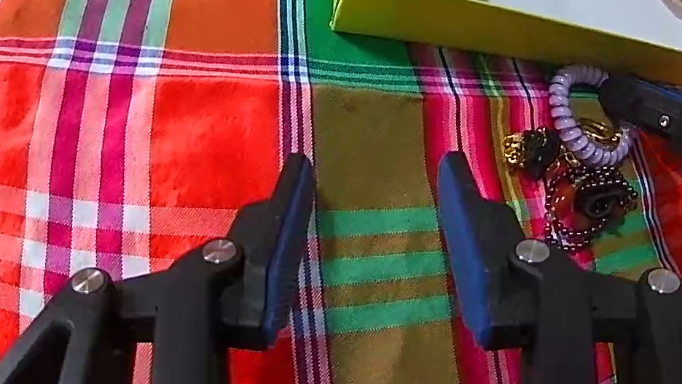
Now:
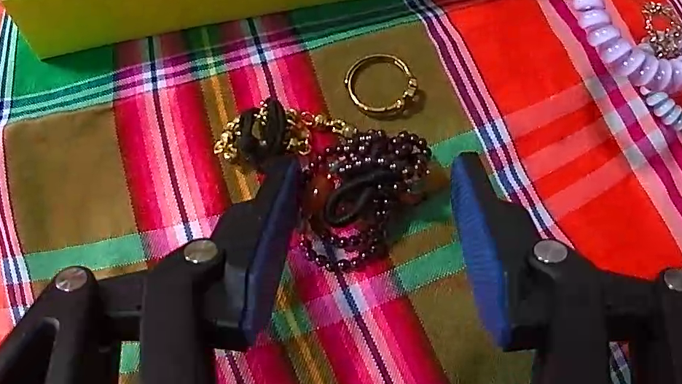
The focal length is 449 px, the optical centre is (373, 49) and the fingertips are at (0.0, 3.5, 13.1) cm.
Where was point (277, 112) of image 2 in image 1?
[555, 138]
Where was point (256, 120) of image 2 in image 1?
[533, 139]
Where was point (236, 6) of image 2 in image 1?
[501, 45]
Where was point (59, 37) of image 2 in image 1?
[368, 18]
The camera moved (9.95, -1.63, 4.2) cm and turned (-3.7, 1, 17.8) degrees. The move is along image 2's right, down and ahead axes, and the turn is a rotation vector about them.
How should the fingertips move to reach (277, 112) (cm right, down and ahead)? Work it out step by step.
Match in image 1: (555, 138)
Lens distortion: large, but it mostly cancels out here
With the camera's turn undone = (555, 138) rotated by (3.7, -1, -17.8) degrees = (559, 51)
Disparity in x = 559 − 277 = 282 px
Pixels from centre = 559 − 373 = 186 px
Depth = (focal length × move right − pixels from centre × move ahead) ÷ disparity = (449 × 9.95 − 186 × 4.2) ÷ 282 = (4467.55 − 781.2) ÷ 282 = 3686.35 ÷ 282 = 13.1 cm
Right of the camera = (x − centre x) × depth ÷ focal length = (277 − 373) × 13.1 ÷ 449 = -2.8 cm
Down from the camera = (y − centre y) × depth ÷ focal length = (112 − 49) × 13.1 ÷ 449 = 1.8 cm
Offset = (right, down, depth) − fingertips = (-2.8, 1.8, 13.1) − (0.0, 3.5, 13.1) = (-2.8, -1.7, 0.0) cm
Is that point where the fingertips would close? maybe
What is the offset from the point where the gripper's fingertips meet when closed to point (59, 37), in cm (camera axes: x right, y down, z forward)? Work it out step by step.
Match in image 1: (368, 18)
Lens distortion: too large to triangulate
Estimated depth ≈ 12.5 cm
Right of the camera ≈ -10.6 cm
Down from the camera ≈ -0.4 cm
Offset = (right, down, depth) − fingertips = (-10.6, -0.4, 12.5) − (0.0, 3.5, 13.1) = (-10.6, -3.9, -0.6) cm
Is that point where the fingertips would close? no
